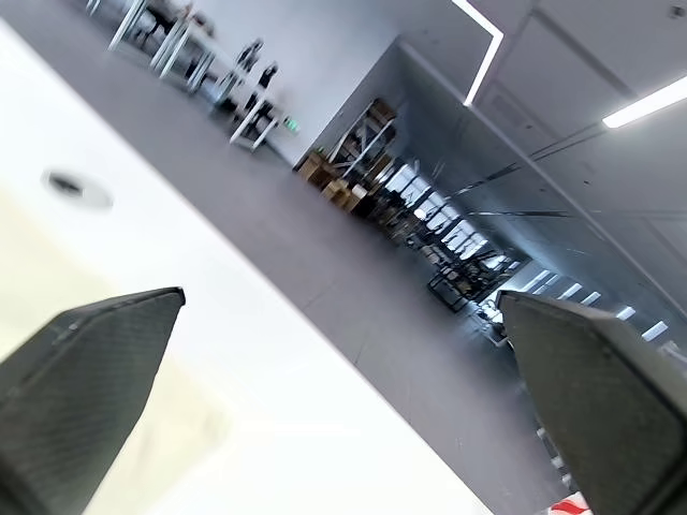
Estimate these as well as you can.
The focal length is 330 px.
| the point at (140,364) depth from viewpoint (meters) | 0.080 |
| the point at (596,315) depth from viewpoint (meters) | 0.064 |
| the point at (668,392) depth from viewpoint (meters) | 0.048 |
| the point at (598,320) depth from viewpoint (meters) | 0.062 |
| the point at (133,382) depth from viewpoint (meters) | 0.078 |
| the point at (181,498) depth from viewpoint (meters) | 0.191 |
